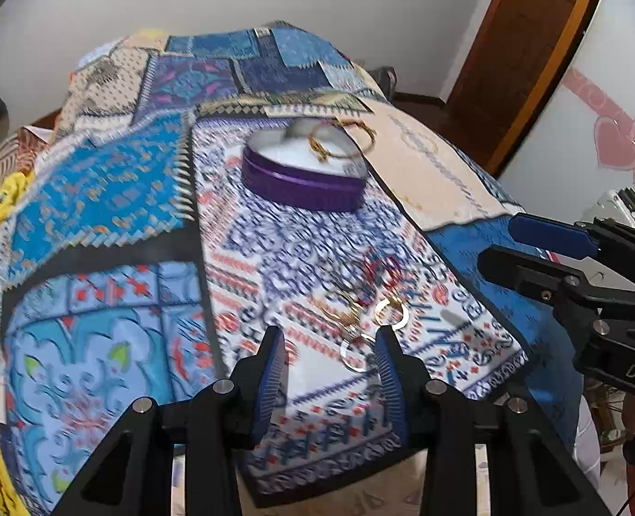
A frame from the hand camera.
The camera depth at the purple heart-shaped tin seen at (303, 170) is 0.185m.
The range from the camera to point (467, 132) is 1.690m.
The image puts point (510, 322) at a depth of 0.146m.
Comparing how far point (408, 330) and point (544, 272) are from the camera, the farther is point (408, 330).
The distance from the camera to point (151, 207) comes out to 0.192m.
